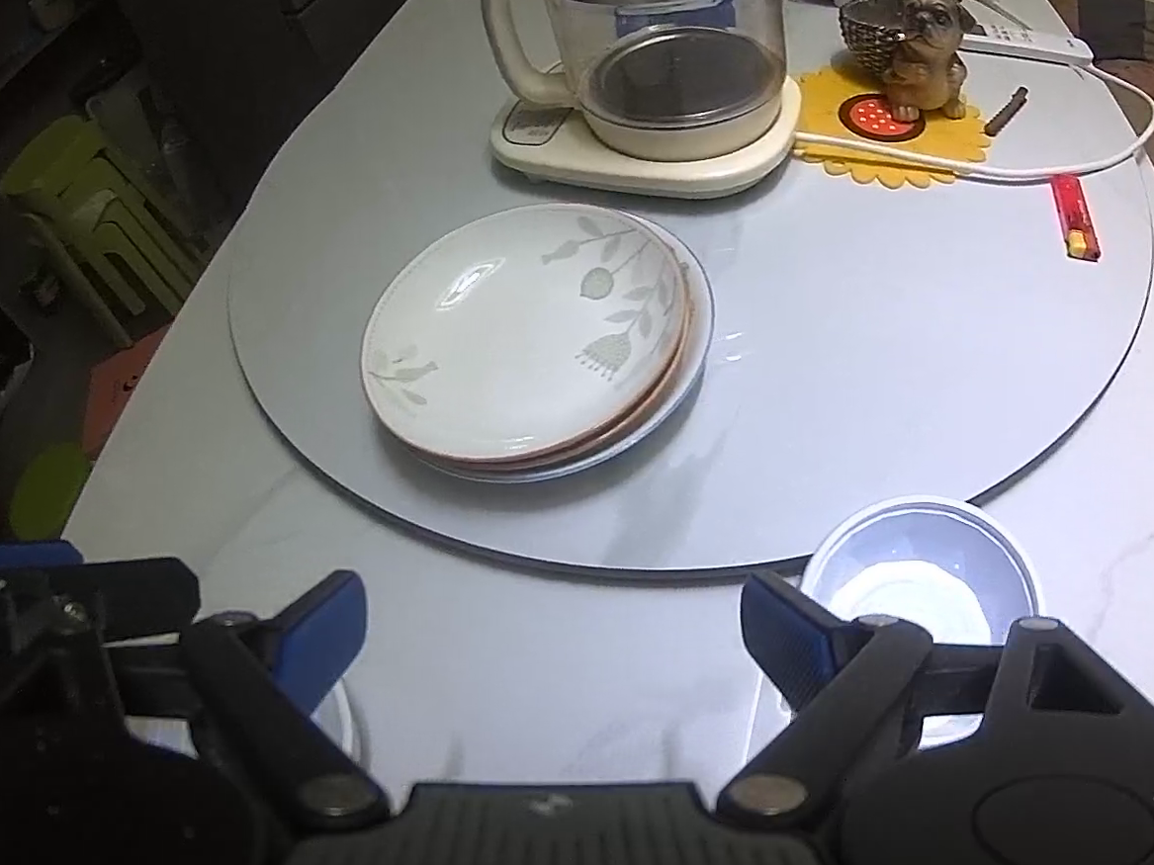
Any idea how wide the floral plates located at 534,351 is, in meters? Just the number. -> 0.197
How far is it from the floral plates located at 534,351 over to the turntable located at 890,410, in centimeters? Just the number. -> 20.4
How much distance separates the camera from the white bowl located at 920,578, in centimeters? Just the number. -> 33.4
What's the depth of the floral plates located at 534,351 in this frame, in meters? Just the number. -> 0.423
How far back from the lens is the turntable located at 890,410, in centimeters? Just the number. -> 37.4
